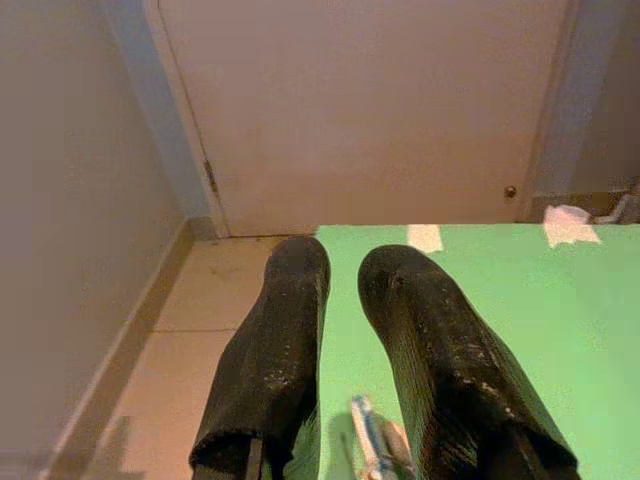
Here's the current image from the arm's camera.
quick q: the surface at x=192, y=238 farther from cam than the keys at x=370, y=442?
Yes.

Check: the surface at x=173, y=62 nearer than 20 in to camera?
No.

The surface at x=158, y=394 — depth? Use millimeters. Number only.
878

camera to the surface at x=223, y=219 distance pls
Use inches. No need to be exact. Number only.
47

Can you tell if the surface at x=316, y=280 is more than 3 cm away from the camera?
Yes.

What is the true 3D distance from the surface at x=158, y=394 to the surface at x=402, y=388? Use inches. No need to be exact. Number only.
37

